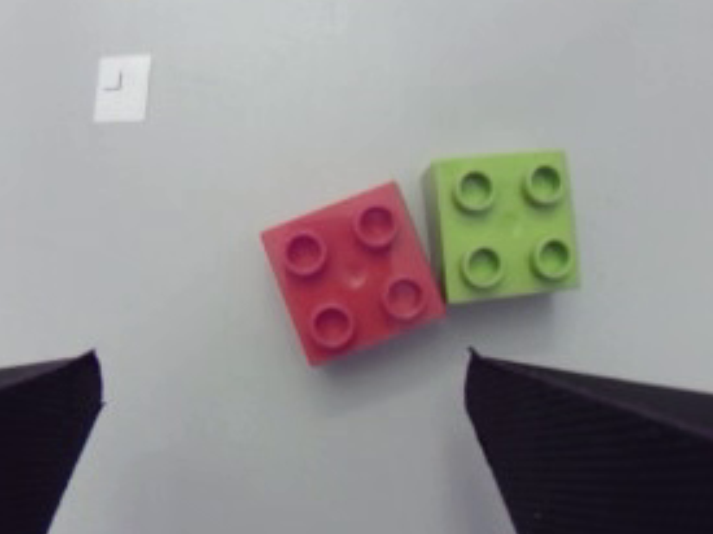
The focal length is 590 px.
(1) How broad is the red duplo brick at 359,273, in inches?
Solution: For the red duplo brick at 359,273, the width is 1.2 in.
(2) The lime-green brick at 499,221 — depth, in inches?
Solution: The lime-green brick at 499,221 is at a depth of 4.7 in.
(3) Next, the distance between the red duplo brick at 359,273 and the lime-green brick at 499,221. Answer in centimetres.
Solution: The lime-green brick at 499,221 lies at a distance from the red duplo brick at 359,273 of about 3.2 cm.
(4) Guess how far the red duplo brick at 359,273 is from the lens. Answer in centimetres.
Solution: Along the camera's viewing axis, the red duplo brick at 359,273 is 12.2 cm out.
